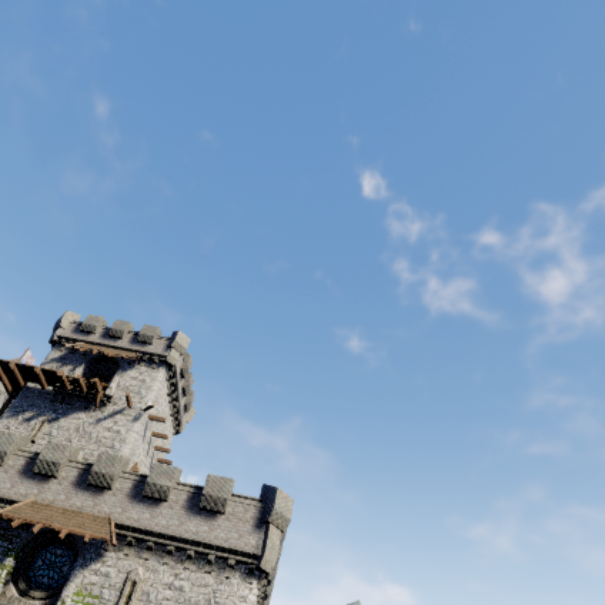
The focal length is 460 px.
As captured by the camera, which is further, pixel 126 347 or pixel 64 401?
pixel 126 347

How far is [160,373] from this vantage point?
35786mm

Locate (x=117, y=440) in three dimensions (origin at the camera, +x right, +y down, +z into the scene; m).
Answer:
(-13.21, 10.00, 30.51)

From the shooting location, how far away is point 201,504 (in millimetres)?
21752

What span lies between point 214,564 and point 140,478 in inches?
233

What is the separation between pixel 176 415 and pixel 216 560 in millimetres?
21751

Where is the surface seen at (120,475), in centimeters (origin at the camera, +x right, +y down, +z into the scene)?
(-969, 933, 2255)

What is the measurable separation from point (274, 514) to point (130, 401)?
15936 mm

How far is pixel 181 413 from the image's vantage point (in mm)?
41817

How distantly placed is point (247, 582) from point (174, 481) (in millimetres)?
6190

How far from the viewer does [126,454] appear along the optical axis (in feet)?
98.5

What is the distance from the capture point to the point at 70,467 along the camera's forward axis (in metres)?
22.6

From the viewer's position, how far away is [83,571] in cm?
1917

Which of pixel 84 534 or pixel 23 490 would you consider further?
pixel 23 490

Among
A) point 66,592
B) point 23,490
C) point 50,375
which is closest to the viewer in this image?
point 66,592

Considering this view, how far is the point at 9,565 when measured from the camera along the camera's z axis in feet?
61.6

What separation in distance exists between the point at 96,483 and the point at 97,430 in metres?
9.97

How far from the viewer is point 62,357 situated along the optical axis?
35.6 meters

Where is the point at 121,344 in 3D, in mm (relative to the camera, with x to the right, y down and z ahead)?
(-15287, 3828, 36934)

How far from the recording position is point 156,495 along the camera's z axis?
2177 cm

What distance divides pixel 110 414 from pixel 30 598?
14.6 m

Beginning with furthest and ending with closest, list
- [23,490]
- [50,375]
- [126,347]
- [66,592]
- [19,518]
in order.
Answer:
[126,347] → [50,375] → [23,490] → [19,518] → [66,592]

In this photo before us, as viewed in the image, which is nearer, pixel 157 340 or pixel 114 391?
pixel 114 391
